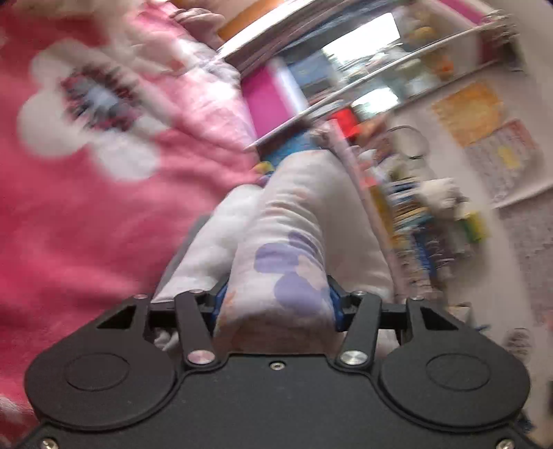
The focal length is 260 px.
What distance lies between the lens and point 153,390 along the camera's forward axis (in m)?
0.044

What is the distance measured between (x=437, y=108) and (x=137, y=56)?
156.0 cm

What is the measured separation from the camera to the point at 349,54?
1.373m

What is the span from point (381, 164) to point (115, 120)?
121.5 cm

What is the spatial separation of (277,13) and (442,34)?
113.9 cm

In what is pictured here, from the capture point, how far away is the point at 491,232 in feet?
3.096

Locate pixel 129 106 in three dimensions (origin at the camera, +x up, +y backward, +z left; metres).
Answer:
(0.147, -0.263, 0.189)

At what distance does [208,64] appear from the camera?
0.544 meters

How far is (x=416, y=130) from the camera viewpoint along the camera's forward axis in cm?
128.0

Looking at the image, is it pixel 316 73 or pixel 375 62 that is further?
pixel 316 73

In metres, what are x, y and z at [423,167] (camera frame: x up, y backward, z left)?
(0.297, -1.214, -0.783)

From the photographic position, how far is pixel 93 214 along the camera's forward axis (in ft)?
0.593

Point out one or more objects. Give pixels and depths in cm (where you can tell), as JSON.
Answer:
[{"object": "pink blanket", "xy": [86, 221], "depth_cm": 17.2}, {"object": "pale garment", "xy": [293, 221]}, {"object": "magenta cabinet", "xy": [273, 100], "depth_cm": 147.9}]

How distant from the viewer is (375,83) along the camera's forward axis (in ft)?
3.940

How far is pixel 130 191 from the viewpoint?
22.7 centimetres

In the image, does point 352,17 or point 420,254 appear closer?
point 420,254

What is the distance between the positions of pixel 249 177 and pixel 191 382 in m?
0.412

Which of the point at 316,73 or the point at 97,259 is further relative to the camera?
the point at 316,73
